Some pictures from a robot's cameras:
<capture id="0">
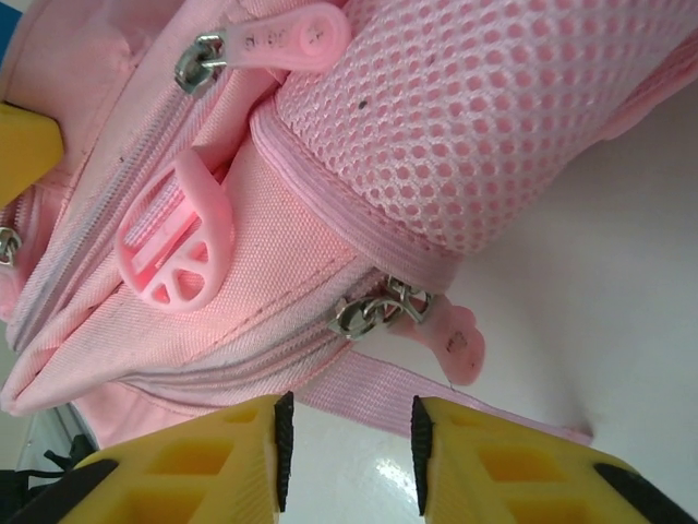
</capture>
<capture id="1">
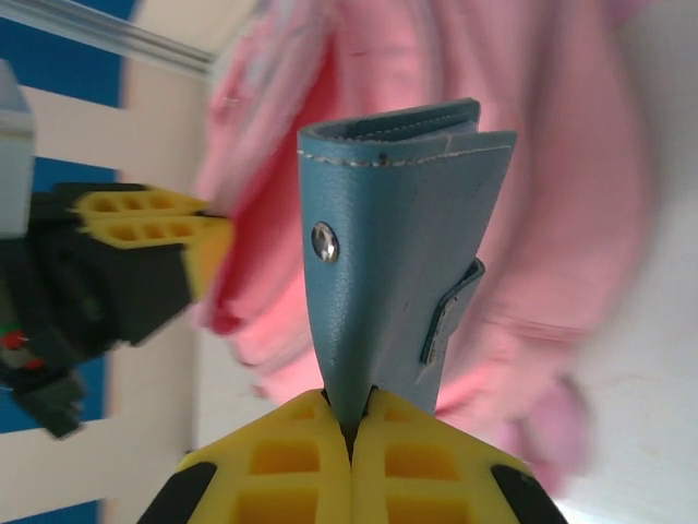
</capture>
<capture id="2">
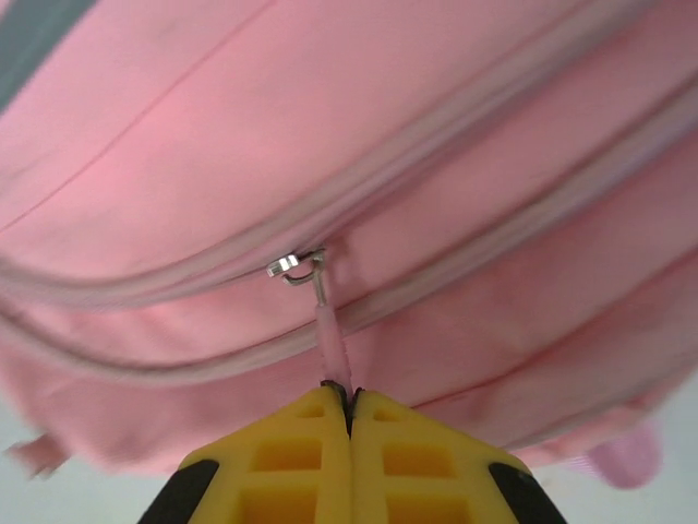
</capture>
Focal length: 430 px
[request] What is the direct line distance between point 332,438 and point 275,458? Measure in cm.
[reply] 1.1
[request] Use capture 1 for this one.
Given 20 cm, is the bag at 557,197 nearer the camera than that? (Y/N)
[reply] N.
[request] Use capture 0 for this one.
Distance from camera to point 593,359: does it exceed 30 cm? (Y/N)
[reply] N.
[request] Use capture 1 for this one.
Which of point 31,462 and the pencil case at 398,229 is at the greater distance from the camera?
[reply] point 31,462
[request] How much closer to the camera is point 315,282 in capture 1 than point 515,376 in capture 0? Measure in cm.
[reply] 13.9
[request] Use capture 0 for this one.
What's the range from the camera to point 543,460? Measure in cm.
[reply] 6.6
